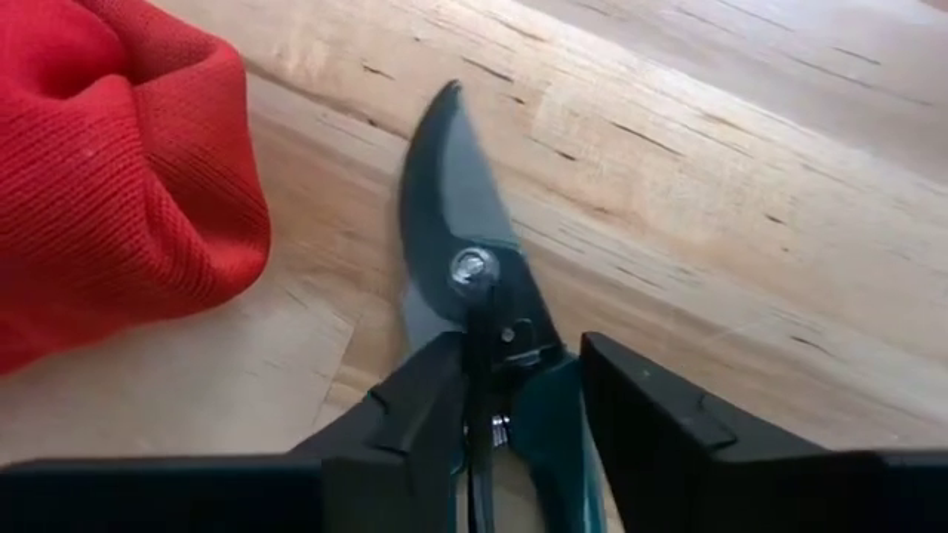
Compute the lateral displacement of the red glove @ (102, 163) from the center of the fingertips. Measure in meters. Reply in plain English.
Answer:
The TCP must translate sideways to align with the red glove @ (102, 163), by 0.07 m left.
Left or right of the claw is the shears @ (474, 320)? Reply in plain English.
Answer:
Relative to the end effector, the shears @ (474, 320) falls on the left.
